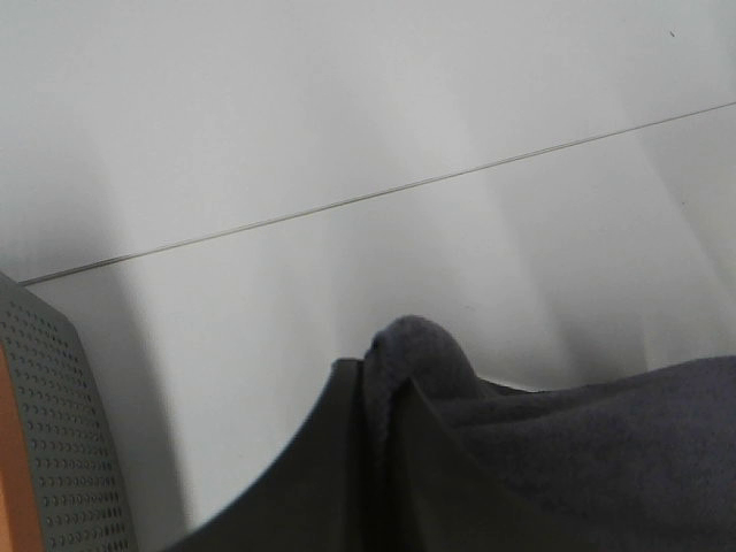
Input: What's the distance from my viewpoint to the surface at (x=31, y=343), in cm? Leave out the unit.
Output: 36
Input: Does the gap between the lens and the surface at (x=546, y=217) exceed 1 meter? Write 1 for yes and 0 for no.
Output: 0
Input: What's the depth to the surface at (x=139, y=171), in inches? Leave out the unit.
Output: 21
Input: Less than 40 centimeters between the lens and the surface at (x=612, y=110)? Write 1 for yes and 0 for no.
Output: 0
